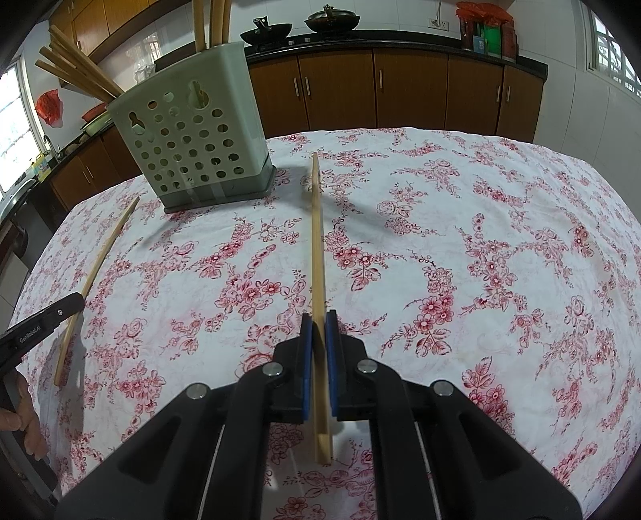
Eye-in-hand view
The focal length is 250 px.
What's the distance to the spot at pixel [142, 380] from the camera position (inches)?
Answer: 4.6 inches
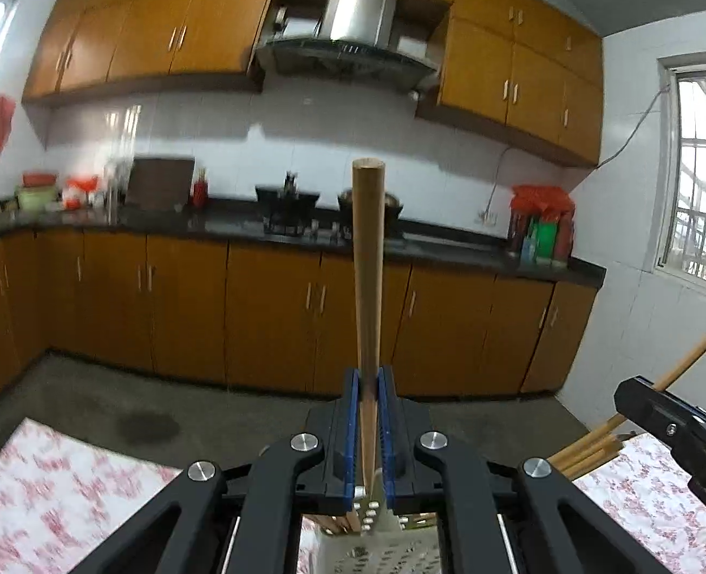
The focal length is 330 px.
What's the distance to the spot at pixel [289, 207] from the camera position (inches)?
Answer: 56.6 inches
